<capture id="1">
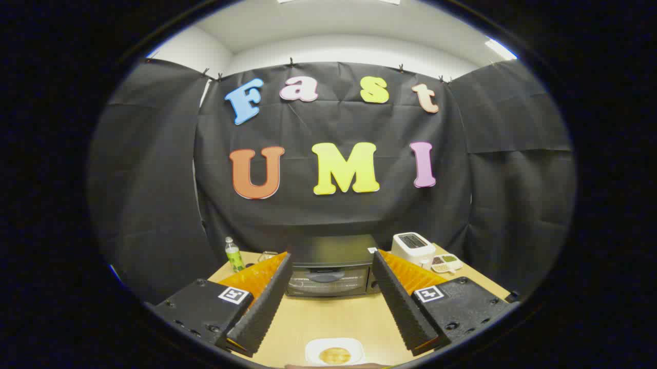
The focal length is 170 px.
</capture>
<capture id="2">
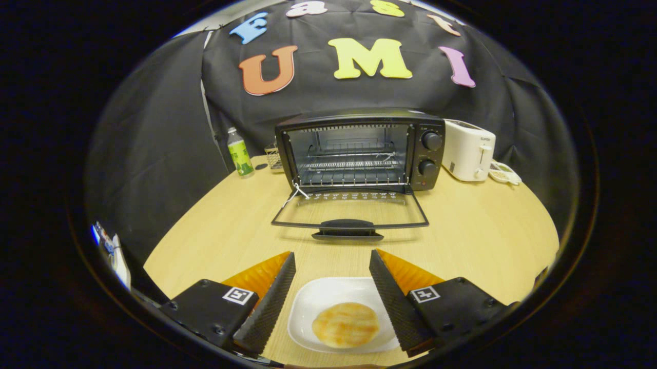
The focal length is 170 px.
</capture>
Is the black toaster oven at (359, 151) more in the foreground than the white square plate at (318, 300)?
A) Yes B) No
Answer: B) No
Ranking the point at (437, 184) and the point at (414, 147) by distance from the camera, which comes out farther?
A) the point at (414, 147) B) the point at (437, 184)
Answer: B) the point at (437, 184)
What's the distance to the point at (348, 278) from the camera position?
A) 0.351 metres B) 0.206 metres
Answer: B) 0.206 metres
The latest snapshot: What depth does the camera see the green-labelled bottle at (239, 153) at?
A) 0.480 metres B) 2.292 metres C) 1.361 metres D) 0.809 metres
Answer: A) 0.480 metres
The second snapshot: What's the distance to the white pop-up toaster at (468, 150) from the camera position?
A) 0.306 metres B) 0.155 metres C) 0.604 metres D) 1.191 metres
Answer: A) 0.306 metres
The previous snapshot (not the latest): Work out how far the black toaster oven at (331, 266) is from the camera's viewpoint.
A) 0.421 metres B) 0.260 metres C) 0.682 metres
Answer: A) 0.421 metres
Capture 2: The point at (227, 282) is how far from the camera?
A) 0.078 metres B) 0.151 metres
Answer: A) 0.078 metres
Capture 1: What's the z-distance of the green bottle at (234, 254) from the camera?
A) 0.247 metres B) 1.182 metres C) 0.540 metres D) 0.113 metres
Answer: C) 0.540 metres
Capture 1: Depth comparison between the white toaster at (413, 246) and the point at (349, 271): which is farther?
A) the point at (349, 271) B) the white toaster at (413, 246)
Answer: B) the white toaster at (413, 246)
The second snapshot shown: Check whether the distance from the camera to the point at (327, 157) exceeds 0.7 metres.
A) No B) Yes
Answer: A) No
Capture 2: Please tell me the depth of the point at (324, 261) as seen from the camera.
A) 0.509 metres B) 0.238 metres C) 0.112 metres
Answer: B) 0.238 metres
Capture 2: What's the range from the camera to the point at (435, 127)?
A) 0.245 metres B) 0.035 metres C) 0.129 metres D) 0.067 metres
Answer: A) 0.245 metres
